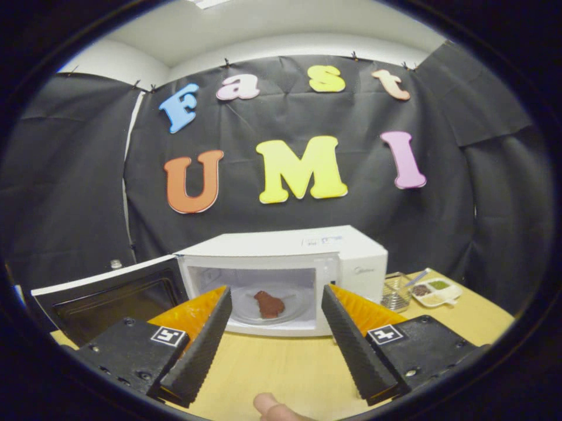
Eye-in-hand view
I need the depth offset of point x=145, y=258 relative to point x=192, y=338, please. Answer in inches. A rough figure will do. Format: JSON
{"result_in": 25}
